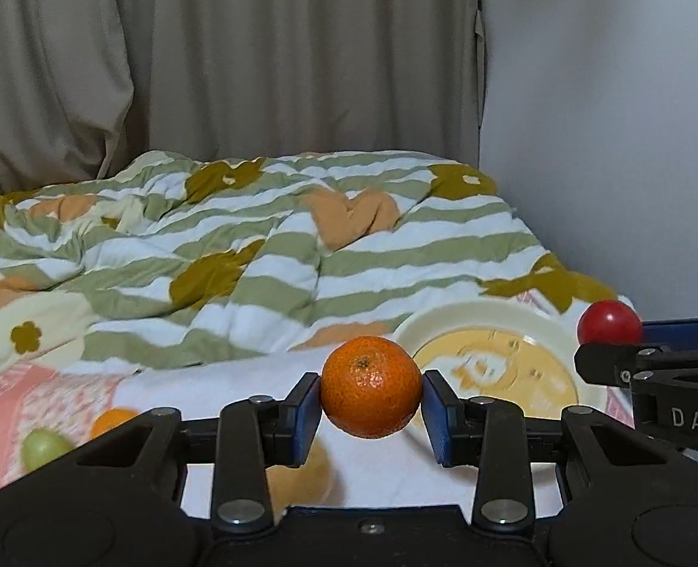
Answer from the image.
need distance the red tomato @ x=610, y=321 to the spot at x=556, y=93 Approximately 102.0 cm.
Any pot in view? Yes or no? no
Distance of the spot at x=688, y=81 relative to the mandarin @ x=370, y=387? The distance is about 84.8 cm.
